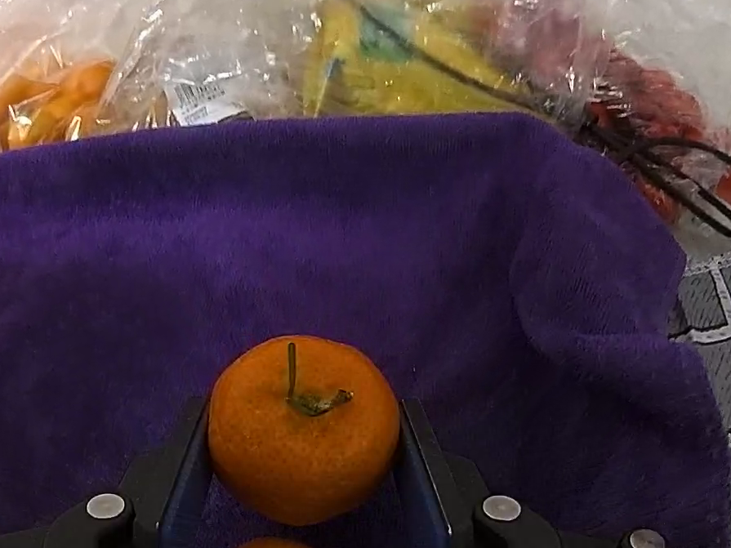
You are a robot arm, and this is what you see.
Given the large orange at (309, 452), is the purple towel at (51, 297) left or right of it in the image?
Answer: Left
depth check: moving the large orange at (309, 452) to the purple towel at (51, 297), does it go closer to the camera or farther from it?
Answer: Farther
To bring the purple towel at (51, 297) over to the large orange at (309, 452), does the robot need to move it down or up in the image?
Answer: Down
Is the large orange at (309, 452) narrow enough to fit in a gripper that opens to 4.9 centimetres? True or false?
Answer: True
